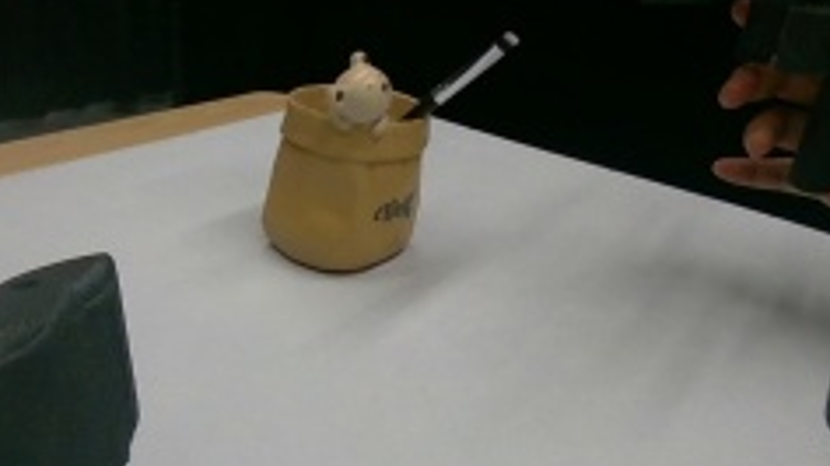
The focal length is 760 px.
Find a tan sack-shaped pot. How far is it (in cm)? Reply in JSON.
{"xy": [341, 201], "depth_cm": 37.2}
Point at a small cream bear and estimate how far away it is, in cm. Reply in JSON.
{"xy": [362, 85], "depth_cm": 34.1}
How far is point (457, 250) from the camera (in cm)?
44.1
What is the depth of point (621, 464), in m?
0.290
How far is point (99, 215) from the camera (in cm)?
41.2
